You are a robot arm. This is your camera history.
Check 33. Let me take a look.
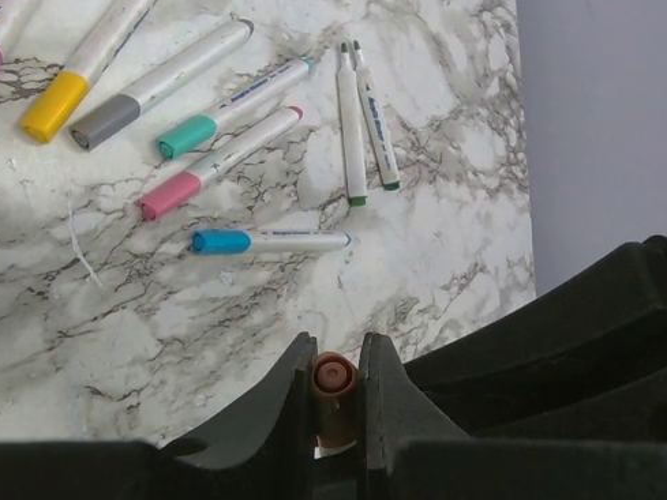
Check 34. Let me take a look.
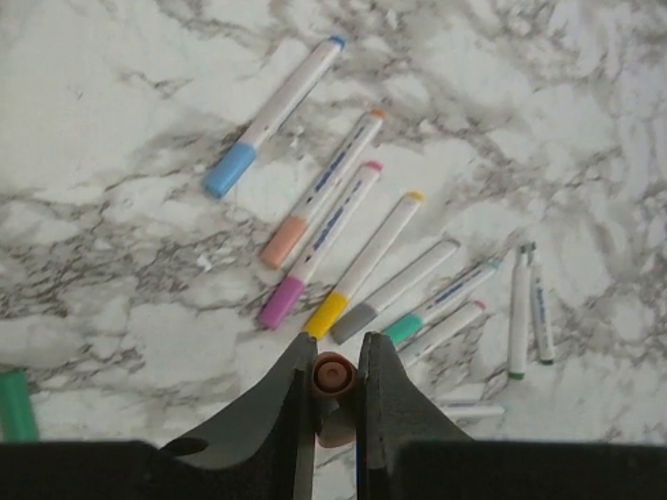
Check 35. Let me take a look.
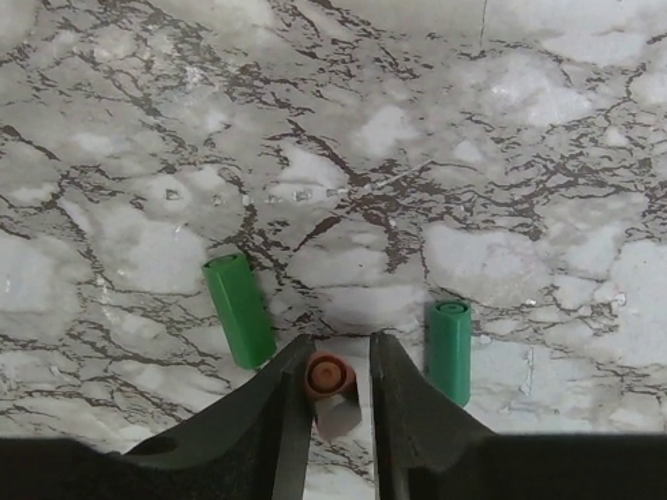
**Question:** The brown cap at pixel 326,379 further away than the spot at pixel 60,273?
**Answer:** no

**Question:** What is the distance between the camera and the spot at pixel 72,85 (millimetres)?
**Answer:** 136 millimeters

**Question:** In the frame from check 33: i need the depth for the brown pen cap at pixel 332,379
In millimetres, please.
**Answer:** 121 millimeters

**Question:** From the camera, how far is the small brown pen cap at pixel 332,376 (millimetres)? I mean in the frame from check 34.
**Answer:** 121 millimeters

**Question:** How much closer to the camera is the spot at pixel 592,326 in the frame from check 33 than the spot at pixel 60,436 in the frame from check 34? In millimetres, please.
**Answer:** 109 millimeters

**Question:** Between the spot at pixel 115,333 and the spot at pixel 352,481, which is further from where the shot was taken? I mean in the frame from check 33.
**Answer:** the spot at pixel 115,333

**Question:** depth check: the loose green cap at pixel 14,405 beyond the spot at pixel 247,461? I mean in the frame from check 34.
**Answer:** yes

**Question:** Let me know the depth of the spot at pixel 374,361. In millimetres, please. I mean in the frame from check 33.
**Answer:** 116 millimeters

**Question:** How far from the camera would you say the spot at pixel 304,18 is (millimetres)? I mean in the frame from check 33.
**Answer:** 356 millimeters

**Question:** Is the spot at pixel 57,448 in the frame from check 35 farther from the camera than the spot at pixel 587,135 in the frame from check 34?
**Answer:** no

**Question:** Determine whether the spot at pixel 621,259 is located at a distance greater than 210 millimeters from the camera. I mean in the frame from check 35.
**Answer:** no

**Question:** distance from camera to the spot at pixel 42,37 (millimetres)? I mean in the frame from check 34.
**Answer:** 234 millimeters

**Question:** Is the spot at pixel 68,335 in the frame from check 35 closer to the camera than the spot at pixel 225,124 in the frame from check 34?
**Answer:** yes

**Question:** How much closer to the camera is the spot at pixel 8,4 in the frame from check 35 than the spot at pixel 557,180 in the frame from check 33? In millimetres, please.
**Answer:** 549 millimeters

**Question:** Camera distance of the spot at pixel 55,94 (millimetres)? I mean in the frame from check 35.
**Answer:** 136 millimeters

